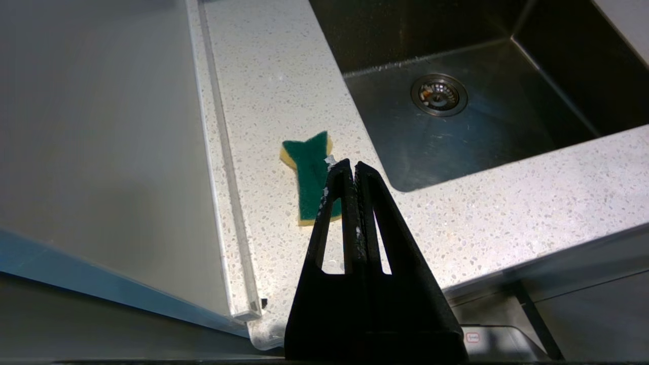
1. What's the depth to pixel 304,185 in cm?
30.1 centimeters.
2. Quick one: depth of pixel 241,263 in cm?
26.7 centimeters.
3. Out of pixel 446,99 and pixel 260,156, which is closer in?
Pixel 260,156.
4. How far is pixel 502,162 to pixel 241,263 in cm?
52.5 centimeters.
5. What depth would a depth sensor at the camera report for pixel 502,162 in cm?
59.8 centimeters.
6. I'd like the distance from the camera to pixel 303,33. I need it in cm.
44.8 centimeters.
